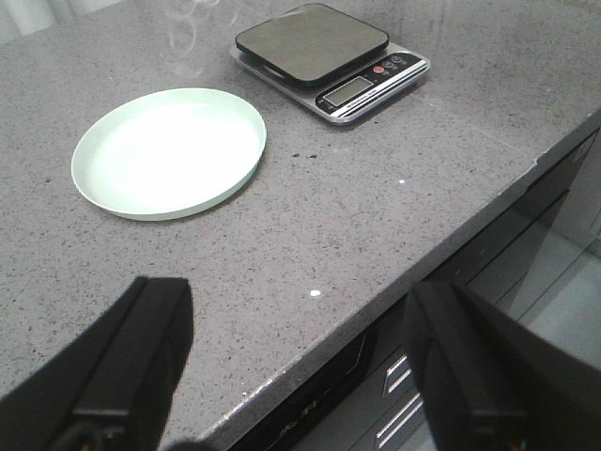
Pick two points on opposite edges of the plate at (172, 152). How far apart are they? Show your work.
True size ≈ 17.9 cm
Opposite edges: (73, 178), (265, 130)
Size in pixels = √((265 − 73)² + (178 − 130)²) = 198 px
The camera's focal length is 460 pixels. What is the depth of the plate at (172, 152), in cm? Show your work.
Depth = focal length × true size / size in pixels = 460 × 17.9 / 198 = 41.6 cm
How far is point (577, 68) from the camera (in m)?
0.514
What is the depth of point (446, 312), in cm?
9.7
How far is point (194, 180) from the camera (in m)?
0.425
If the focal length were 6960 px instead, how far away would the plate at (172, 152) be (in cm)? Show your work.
Depth = focal length × true size / size in pixels = 6960 × 17.9 / 198 = 629.2 cm
